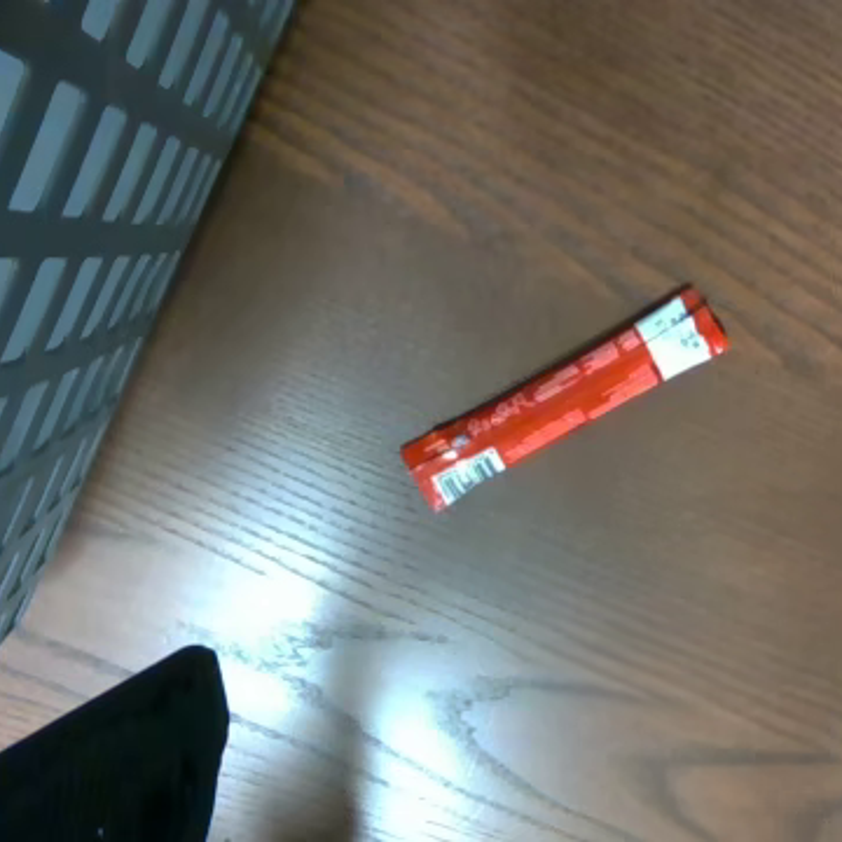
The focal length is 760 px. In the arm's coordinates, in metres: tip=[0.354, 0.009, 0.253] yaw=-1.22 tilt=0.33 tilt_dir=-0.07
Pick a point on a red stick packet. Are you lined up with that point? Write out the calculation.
Red stick packet: at (674, 337)
Spot straight below the gripper: (454, 406)
Gap right in the image ≈ 0.101 m
Gap up in the image ≈ 0.032 m
Image right, in the arm's axes = (cos(yaw), sin(yaw)) = (cos(-1.22), sin(-1.22)) = (0.344, -0.939)
Image up, in the arm's axes = (-sin(yaw), cos(yaw)) = (0.939, 0.344)
Move = gap right × image right + gap up × image up = 0.101 × (0.344, -0.939) + 0.032 × (0.939, 0.344) = (0.065, -0.084) m
Goal = tip + move = (0.354, 0.009) + (0.065, -0.084) = (0.419, -0.075) m
Length of the move = √(0.065² + (-0.084)²) = 0.106 m
Lined up (within 0.02 m)? 0.106 ≥ 0.02, so no
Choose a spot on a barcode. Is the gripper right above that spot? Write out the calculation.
Barcode: at (480, 466)
Spot straight below the gripper: (454, 406)
Gap right in the image ≈ 0.012 m
Gap up in the image ≈ -0.027 m
Image right, in the arm's axes = (cos(yaw), sin(yaw)) = (cos(-1.22), sin(-1.22)) = (0.344, -0.939)
Image up, in the arm's axes = (-sin(yaw), cos(yaw)) = (0.939, 0.344)
Move = gap right × image right + gap up × image up = 0.012 × (0.344, -0.939) + (-0.027) × (0.939, 0.344) = (-0.021, -0.021) m
Goal = tip + move = (0.354, 0.009) + (-0.021, -0.021) = (0.333, -0.012) m
Length of the move = √((-0.021)² + (-0.021)²) = 0.030 m
Lined up (within 0.02 m)? 0.030 ≥ 0.02, so no
